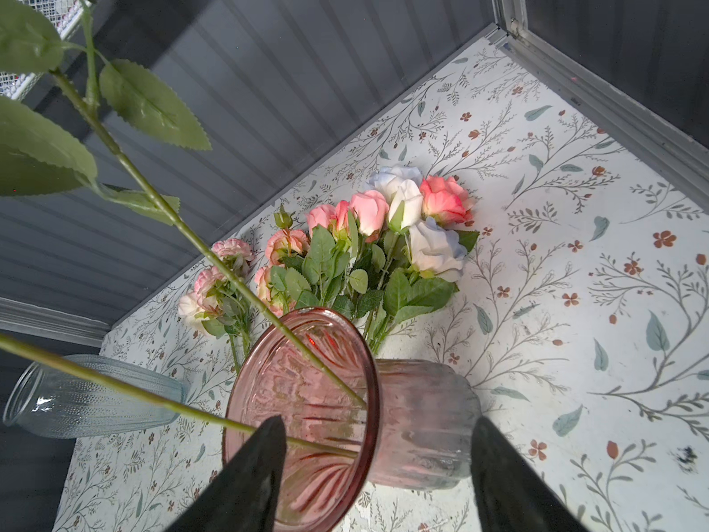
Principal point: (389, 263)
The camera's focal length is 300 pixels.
[request] what's the x/y/z offset of the pink vase from the fingertips in centimeters? camera axes: x right, y up, z backward
[reply] (2.2, -5.3, -9.9)
[request] State the position of the white rose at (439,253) relative to the fingertips of the gripper as x, y, z values in centimeters, with the camera axes being x right, y up, z backward.
[reply] (6.8, 6.0, -23.3)
